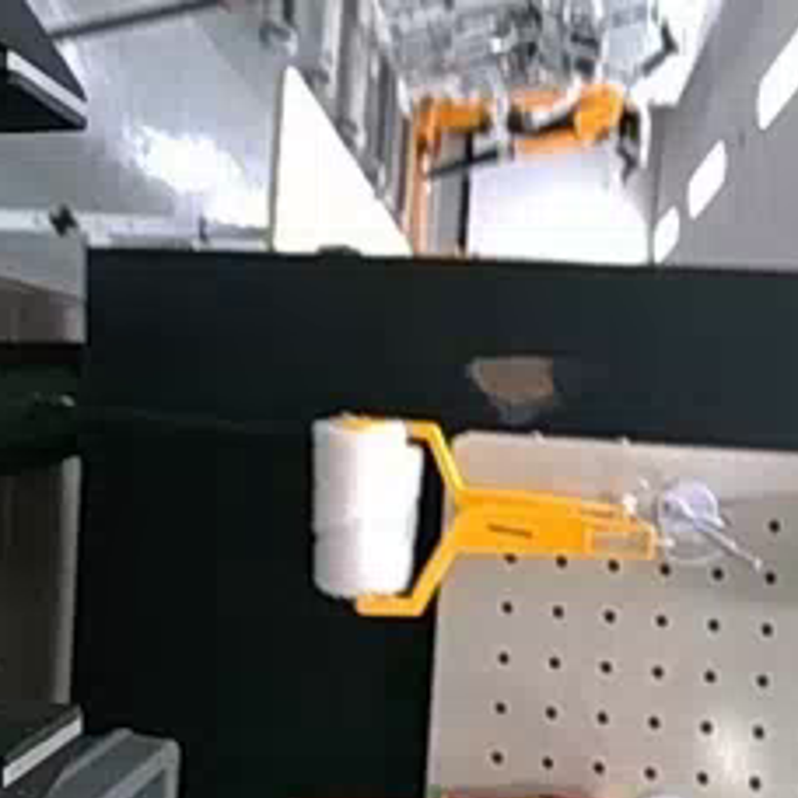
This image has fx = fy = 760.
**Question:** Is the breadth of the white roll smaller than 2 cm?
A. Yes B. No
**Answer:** B. No

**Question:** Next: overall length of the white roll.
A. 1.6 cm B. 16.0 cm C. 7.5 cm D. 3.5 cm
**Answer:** C. 7.5 cm

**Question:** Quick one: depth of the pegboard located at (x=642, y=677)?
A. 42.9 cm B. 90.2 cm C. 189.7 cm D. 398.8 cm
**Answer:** A. 42.9 cm

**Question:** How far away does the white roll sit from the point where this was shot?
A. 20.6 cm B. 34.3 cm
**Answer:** B. 34.3 cm

